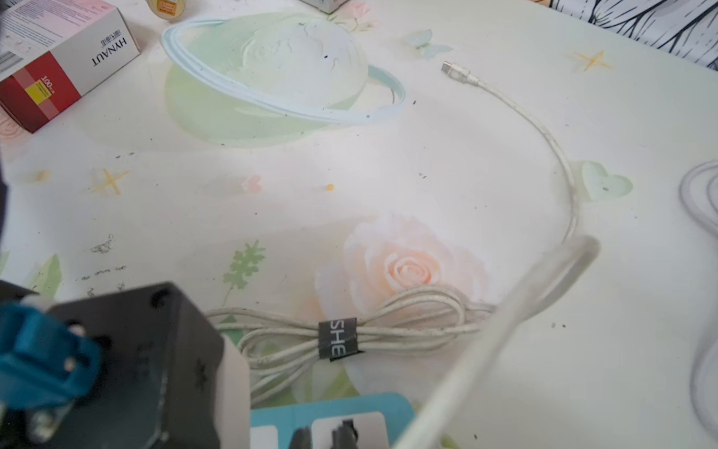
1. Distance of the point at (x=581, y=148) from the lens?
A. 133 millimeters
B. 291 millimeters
B
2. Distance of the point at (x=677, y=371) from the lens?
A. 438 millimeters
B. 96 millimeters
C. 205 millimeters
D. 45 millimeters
C
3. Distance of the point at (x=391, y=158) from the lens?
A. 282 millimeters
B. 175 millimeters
A
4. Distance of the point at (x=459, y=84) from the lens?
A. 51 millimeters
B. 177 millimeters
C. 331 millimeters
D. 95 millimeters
C
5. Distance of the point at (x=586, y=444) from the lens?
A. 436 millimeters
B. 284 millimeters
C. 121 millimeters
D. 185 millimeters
D
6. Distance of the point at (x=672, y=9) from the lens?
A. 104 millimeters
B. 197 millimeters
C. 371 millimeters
C
